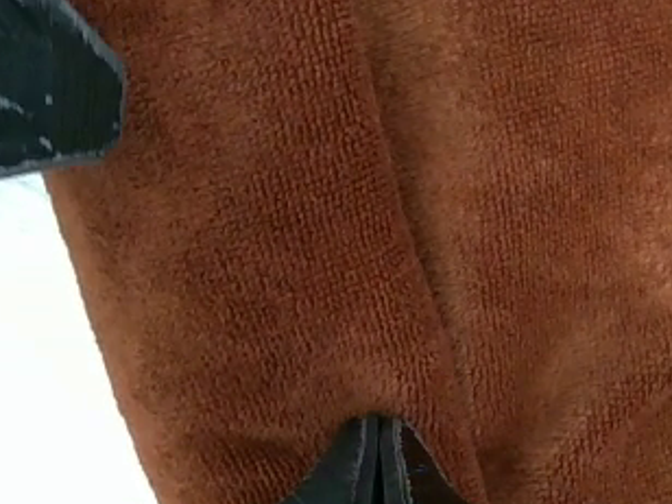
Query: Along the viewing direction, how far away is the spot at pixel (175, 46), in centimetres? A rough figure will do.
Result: In camera coordinates, the spot at pixel (175, 46) has a depth of 14 centimetres.
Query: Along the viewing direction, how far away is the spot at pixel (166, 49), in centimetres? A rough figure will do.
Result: In camera coordinates, the spot at pixel (166, 49) has a depth of 14 centimetres.
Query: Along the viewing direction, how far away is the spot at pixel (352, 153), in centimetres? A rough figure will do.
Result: In camera coordinates, the spot at pixel (352, 153) has a depth of 14 centimetres.
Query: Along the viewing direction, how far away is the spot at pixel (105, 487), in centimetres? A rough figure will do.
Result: In camera coordinates, the spot at pixel (105, 487) has a depth of 18 centimetres.
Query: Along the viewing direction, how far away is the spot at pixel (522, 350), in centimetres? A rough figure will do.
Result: In camera coordinates, the spot at pixel (522, 350) has a depth of 14 centimetres.
